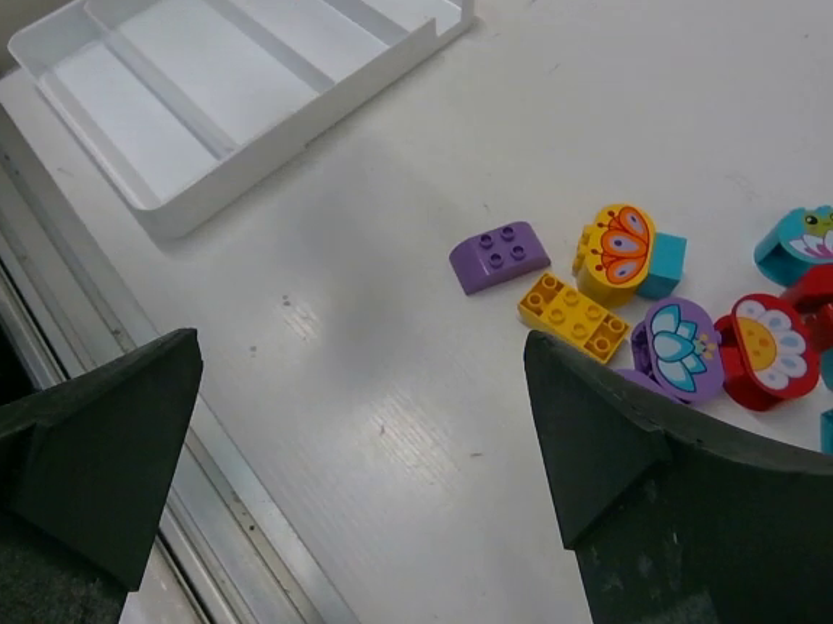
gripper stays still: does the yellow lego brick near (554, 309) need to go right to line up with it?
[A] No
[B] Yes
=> [A]
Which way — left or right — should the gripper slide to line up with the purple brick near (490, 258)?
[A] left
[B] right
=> [B]
